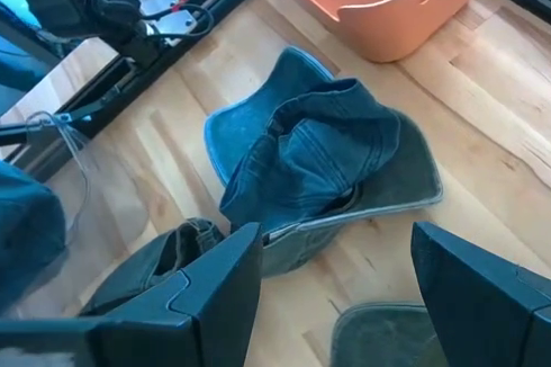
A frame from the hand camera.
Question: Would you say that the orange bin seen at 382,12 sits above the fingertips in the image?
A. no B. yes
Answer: B

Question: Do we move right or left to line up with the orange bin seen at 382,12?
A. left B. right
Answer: B

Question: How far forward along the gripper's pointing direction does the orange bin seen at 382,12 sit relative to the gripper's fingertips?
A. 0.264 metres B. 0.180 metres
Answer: A

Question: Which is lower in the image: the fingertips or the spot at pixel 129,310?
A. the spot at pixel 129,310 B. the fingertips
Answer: A

